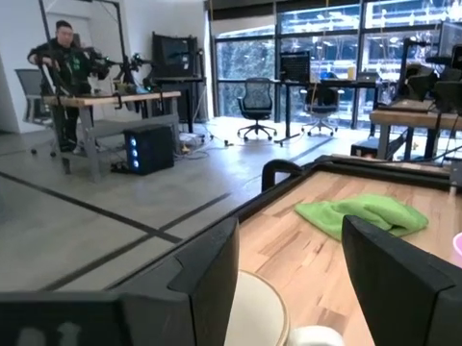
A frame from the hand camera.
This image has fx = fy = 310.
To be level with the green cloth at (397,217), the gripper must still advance 33 cm.
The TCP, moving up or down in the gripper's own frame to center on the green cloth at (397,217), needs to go 17 cm down.
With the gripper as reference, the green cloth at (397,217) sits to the right.
